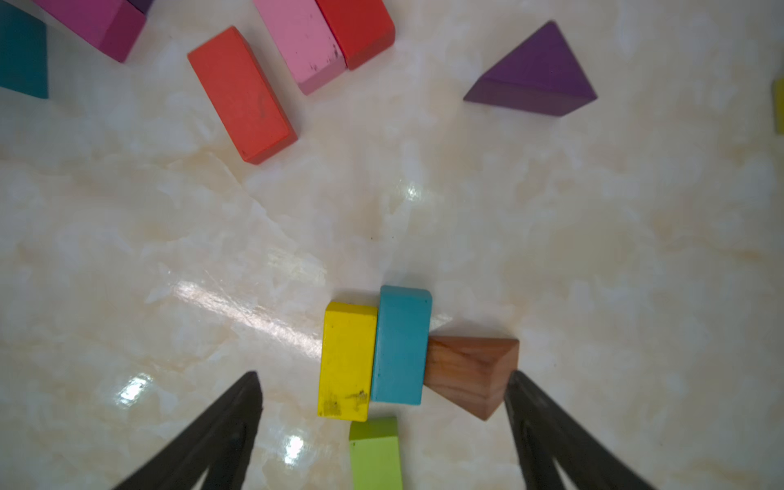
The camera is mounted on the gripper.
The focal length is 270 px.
Planning a pinch grasp: is the teal brick at column 401, row 344 narrower than the 7 cm finger gap? Answer yes or no. yes
Along its longest axis, how long is the teal brick at column 401, row 344? Tell me briefly. About 6.5 cm, I think.
How long would a straight line from the yellow brick at column 348, row 361 to the bench at column 593, row 255 be? Tell me briefly. That's roughly 16.4 cm.
Estimate the real-world distance between the teal brick at column 401, row 344 and the brown wedge at column 471, row 373. Tell me briefly. roughly 4.4 cm
Compare the depth of the purple wedge at column 539, row 72 and the green brick at column 375, row 454; which is closer to the camera? Tell me briefly. I'd say the purple wedge.
